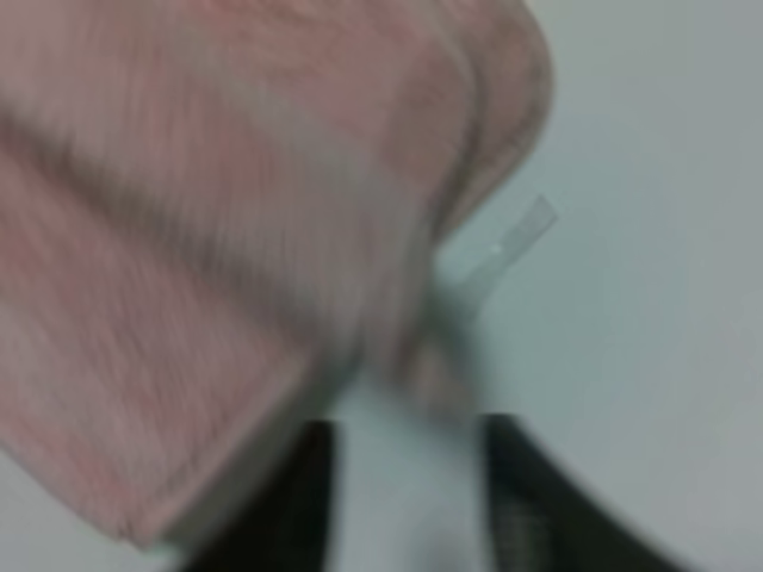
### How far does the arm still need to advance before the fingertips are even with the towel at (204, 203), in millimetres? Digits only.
70

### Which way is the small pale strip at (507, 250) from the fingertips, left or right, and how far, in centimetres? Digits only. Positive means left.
-3.3

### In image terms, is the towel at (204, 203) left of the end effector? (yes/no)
Yes

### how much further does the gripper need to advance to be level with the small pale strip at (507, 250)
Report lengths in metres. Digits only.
0.099

